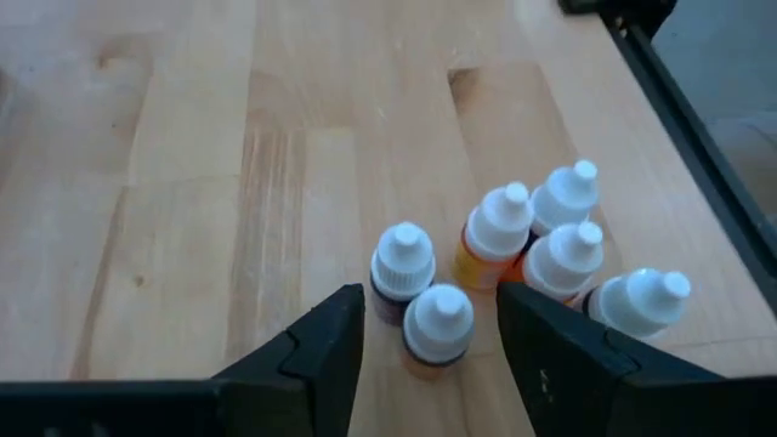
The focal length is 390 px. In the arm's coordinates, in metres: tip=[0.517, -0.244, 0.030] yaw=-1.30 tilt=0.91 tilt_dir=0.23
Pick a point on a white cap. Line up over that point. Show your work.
White cap: pixel (438, 327)
Where the gripper would land: (428, 291)
Offset right in the image ≈ 0.000 m
Offset up in the image ≈ -0.015 m
Image right, in the arm's axes = (cos(yaw), sin(yaw)) = (cos(-1.30), sin(-1.30)) = (0.267, -0.964)
Image up, in the arm's axes = (-sin(yaw), cos(yaw)) = (0.964, 0.267)
Move = offset right · image right + offset up · image up = 0.000 · (0.267, -0.964) + (-0.015) · (0.964, 0.267) = (-0.014, -0.004) m
Target = tip + move = (0.517, -0.244) + (-0.014, -0.004) = (0.503, -0.248) m
Length of the move = √((-0.014)² + (-0.004)²) = 0.015 m
Lined up before the move (within 0.02 m)? 0.015 < 0.02, so yes
